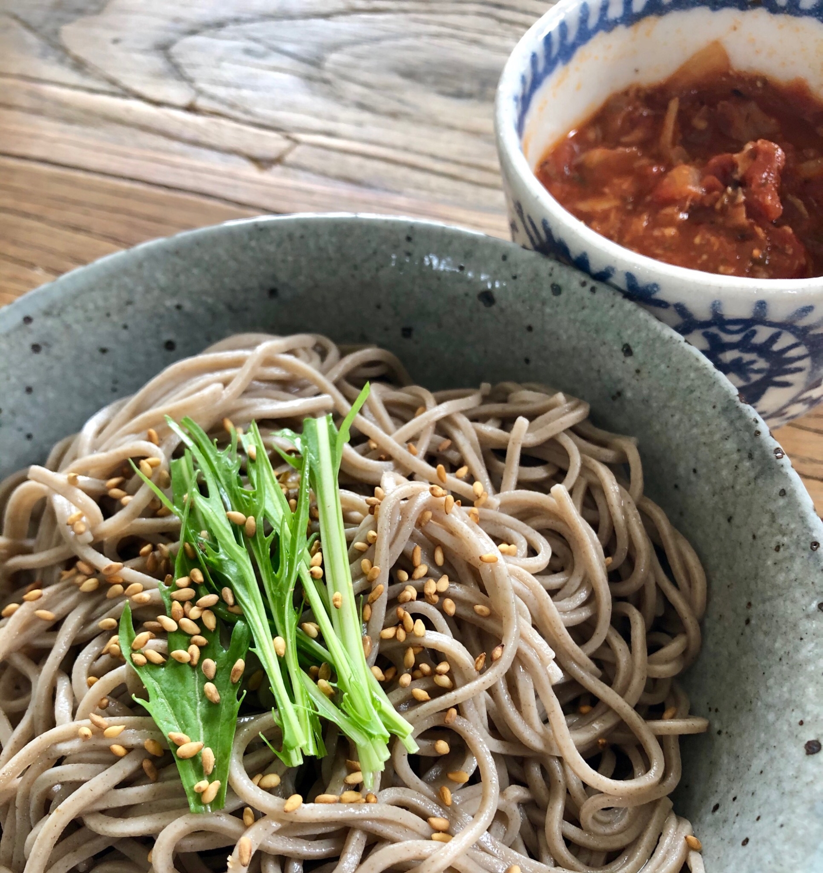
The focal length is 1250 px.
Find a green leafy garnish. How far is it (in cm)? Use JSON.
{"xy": [274, 593], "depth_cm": 20.4}
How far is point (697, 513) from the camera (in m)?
0.223
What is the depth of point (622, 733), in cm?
21.7
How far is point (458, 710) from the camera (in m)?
0.206
